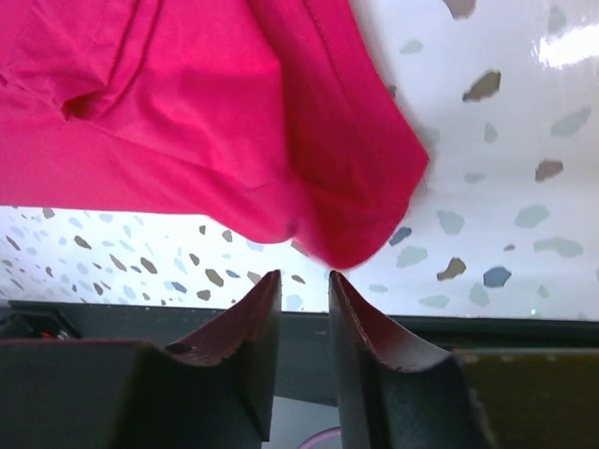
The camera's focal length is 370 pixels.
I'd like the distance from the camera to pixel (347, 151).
17.3 cm

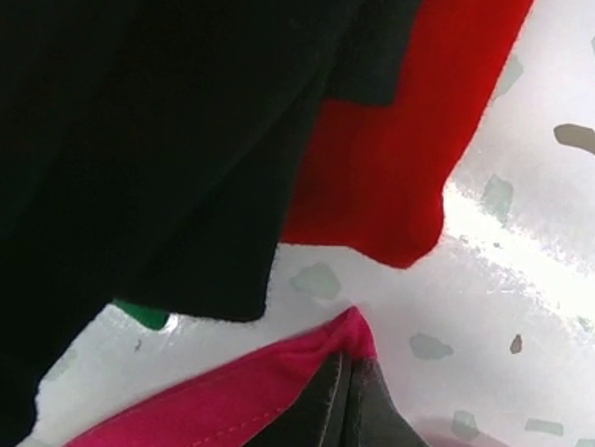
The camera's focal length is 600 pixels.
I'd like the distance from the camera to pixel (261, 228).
7.6 cm

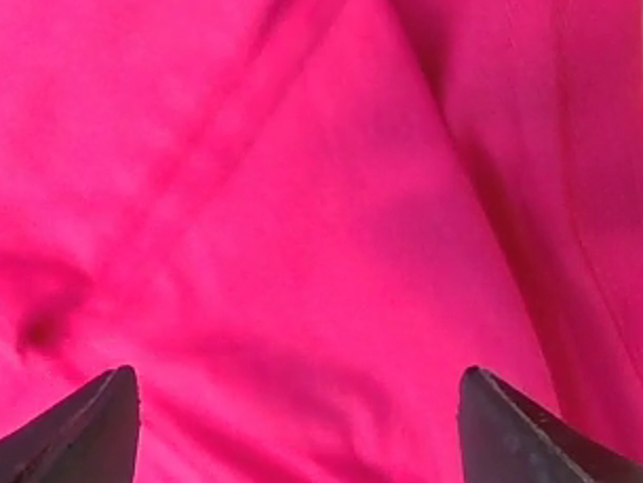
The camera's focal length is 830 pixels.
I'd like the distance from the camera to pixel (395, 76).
17.9 cm

